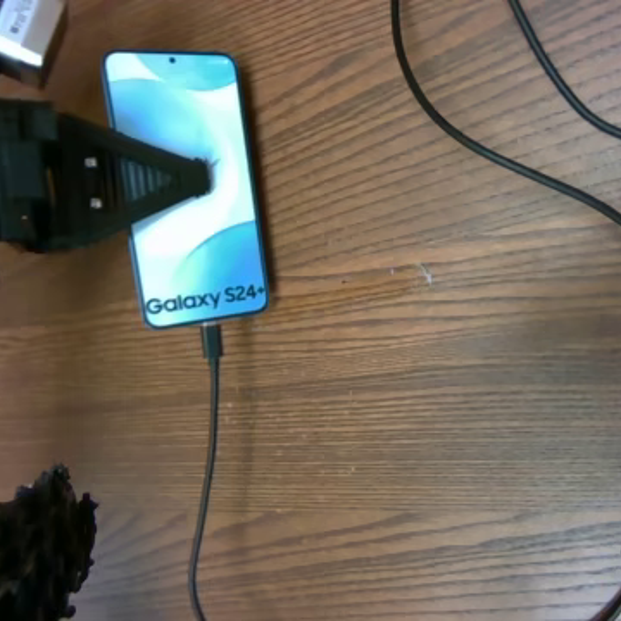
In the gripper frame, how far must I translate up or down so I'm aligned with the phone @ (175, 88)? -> Up 53 mm.
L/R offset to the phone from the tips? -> Left 118 mm.
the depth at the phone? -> 325 mm.
